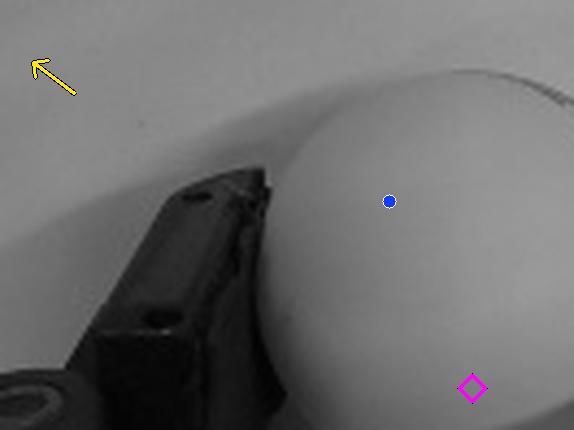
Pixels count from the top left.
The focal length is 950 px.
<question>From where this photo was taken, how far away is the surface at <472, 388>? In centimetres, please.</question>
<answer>Roughly 6.9 cm.</answer>
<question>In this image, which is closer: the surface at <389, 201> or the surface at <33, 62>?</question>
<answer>The surface at <389, 201>.</answer>
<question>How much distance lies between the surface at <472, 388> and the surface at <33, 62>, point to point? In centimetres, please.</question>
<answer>Roughly 7.1 cm.</answer>
